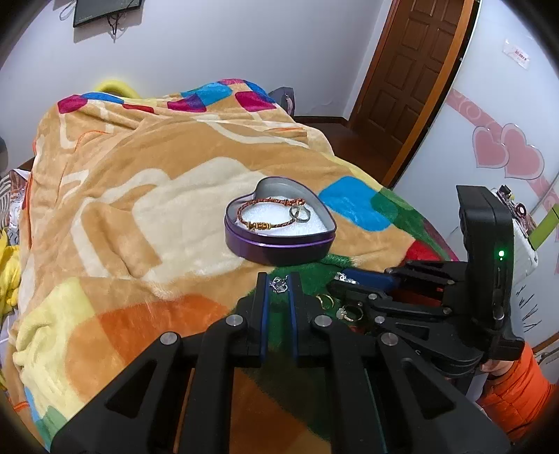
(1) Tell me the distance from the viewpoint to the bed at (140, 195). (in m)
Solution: 0.210 m from the camera.
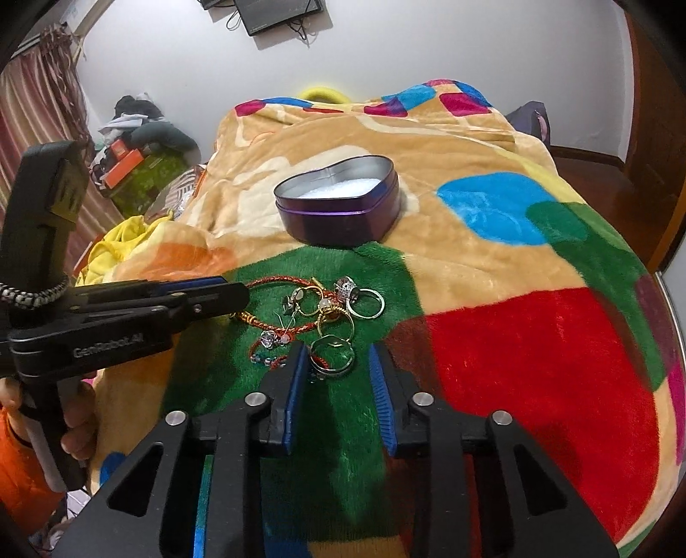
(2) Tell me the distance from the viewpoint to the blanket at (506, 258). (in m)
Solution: 0.129 m from the camera.
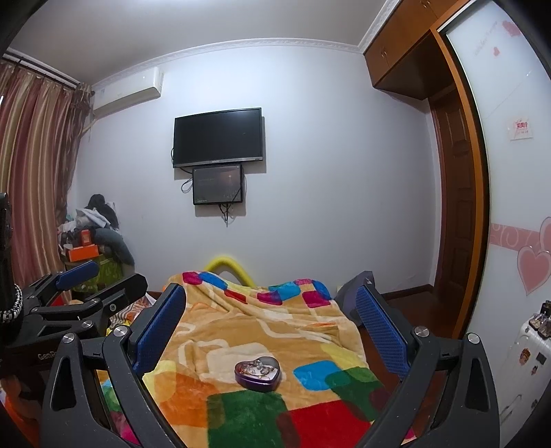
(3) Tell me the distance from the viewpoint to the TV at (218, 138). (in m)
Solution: 1.503 m from the camera.
